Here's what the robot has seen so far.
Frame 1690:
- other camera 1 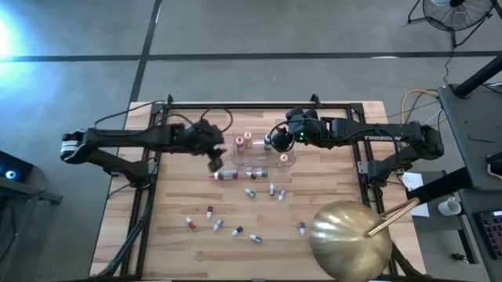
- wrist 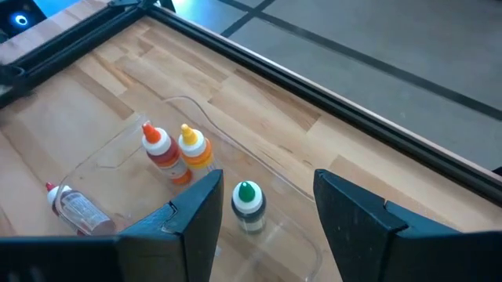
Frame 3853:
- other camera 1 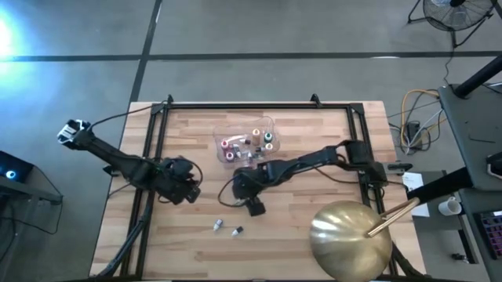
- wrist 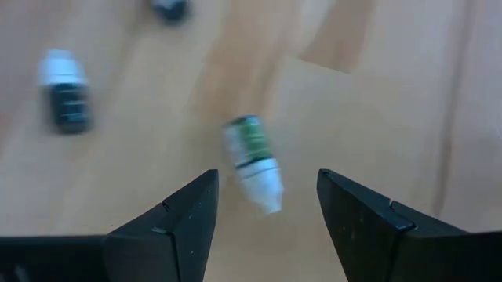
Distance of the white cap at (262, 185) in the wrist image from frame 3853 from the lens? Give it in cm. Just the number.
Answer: 12.3
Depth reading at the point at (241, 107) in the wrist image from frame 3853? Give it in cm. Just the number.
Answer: 14.9
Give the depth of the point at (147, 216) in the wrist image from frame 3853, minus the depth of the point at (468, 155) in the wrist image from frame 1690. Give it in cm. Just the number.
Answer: -117.7
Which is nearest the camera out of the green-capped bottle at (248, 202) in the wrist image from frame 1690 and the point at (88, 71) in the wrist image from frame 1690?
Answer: green-capped bottle at (248, 202) in the wrist image from frame 1690
